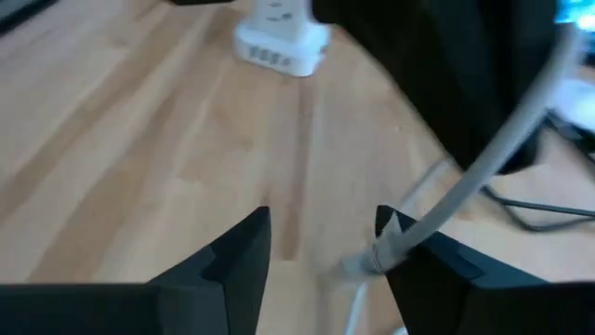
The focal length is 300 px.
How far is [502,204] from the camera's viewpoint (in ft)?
0.780

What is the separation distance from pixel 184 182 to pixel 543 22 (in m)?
0.190

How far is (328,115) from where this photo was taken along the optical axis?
0.270 m

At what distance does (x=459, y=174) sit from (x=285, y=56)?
188 mm

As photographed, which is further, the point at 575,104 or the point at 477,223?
the point at 575,104

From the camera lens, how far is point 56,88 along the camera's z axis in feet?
0.753

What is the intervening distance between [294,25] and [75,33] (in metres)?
0.203

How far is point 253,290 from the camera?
0.255 feet

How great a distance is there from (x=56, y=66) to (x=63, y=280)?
18.7cm

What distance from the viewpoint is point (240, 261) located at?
0.215 ft

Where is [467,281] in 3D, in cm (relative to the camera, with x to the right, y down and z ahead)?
(3.3, 2.2, 5.9)

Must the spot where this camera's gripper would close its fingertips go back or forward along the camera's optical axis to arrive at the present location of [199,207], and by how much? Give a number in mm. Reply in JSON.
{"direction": "forward", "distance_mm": 81}

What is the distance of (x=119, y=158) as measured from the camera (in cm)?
20.1

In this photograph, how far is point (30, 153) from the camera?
19.1 cm

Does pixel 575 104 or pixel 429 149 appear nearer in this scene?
pixel 429 149

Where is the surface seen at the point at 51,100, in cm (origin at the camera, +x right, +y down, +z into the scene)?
(-18.3, -5.1, 22.2)

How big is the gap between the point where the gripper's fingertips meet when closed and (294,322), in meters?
0.081

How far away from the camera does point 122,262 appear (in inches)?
6.34

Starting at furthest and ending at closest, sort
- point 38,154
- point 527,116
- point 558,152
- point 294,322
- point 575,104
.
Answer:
point 575,104
point 558,152
point 38,154
point 294,322
point 527,116

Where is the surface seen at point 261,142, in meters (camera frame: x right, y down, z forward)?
(-0.028, -0.020, 0.235)

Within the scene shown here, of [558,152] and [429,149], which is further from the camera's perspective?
[558,152]

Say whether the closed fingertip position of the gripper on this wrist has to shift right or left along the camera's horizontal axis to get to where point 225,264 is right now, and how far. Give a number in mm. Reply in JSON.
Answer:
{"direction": "left", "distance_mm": 26}

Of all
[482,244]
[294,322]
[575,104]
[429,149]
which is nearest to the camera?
[294,322]

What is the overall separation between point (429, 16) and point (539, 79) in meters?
0.026

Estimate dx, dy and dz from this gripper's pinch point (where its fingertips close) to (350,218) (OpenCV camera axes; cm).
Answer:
(2.6, 1.6, 9.7)

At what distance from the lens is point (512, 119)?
6.1 centimetres

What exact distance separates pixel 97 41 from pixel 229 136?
0.167 meters
